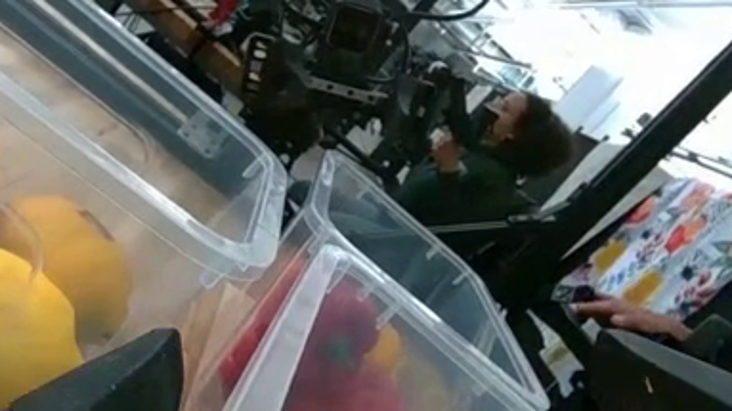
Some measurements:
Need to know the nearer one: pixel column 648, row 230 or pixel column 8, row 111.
pixel column 8, row 111
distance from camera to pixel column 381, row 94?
0.60 m
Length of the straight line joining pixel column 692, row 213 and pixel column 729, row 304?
0.82 m
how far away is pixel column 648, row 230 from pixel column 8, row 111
3.83 m
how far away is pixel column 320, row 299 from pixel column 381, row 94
0.39 m
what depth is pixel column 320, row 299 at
0.23 m
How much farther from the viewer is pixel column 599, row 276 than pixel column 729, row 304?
0.96 m
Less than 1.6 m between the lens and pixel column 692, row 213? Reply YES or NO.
NO
